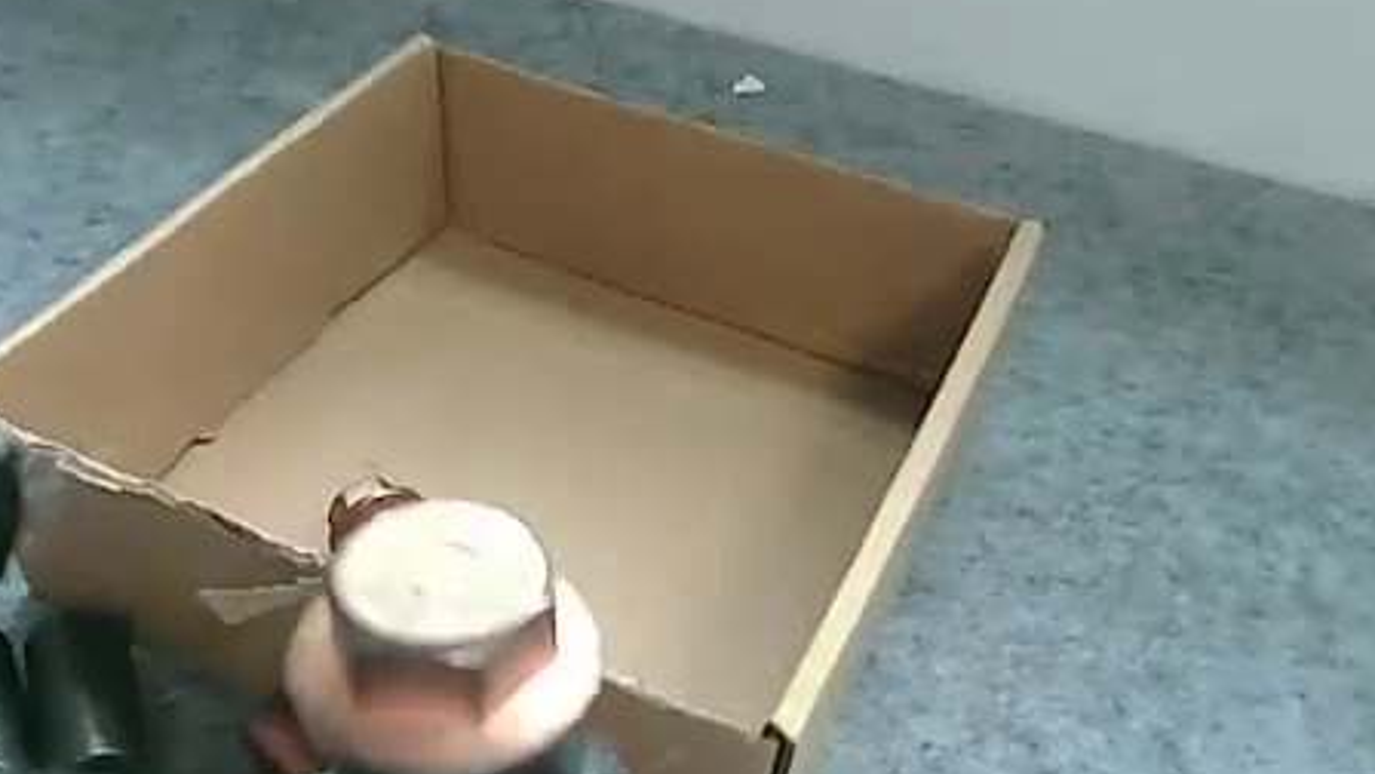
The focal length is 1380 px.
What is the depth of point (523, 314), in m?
0.340
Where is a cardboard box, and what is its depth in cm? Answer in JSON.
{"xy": [658, 333], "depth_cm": 33.7}
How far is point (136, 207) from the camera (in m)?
0.370
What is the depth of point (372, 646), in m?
0.084
